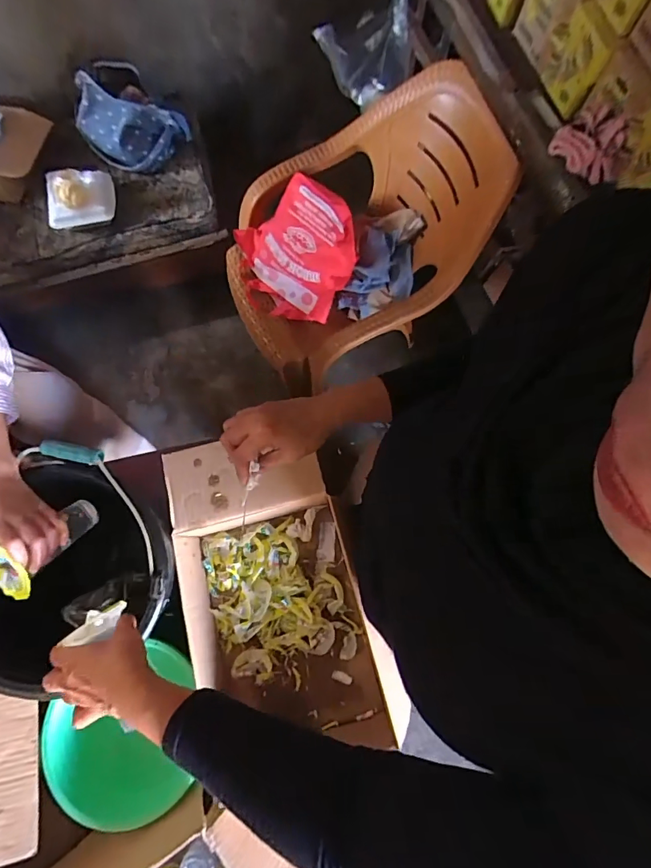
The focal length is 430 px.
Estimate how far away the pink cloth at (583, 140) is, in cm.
79.8
